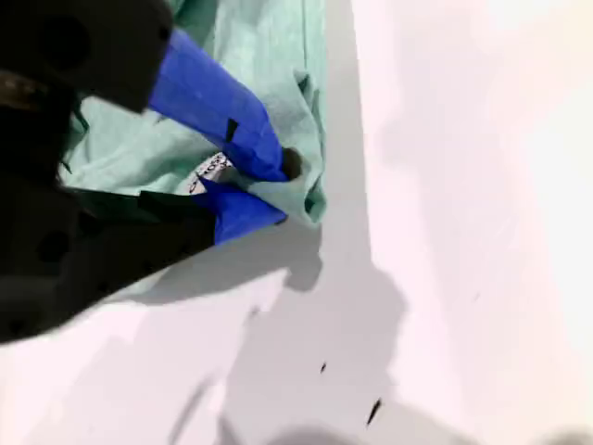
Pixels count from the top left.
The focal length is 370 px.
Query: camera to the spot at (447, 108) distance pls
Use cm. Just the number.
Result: 12.9
